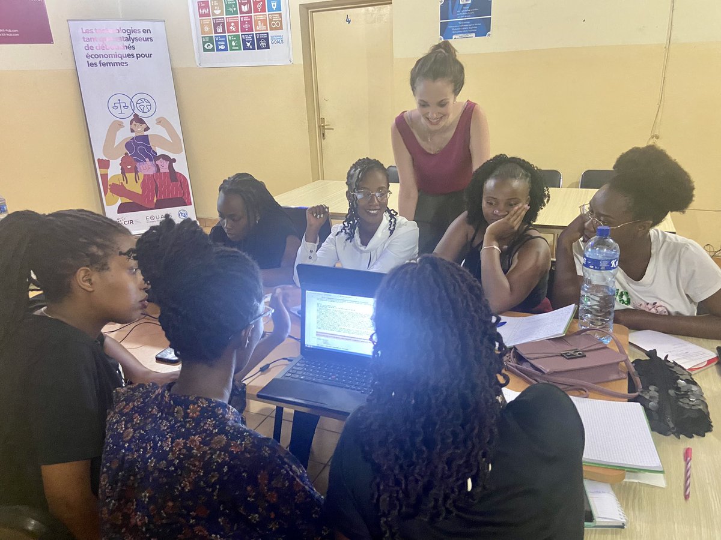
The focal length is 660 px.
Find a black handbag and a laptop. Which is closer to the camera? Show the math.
Black handbag: at (671, 398), depth ≈ 140.1 cm
Laptop: at (330, 342), depth ≈ 158.1 cm
Depths: 140.1 < 158.1
Closer to the camera: black handbag
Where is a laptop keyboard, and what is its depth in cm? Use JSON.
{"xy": [331, 374], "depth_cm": 151.7}
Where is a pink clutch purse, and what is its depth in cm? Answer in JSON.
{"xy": [572, 363], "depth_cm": 147.9}
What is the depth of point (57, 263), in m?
1.377
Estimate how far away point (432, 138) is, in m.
2.468
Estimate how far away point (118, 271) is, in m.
1.455
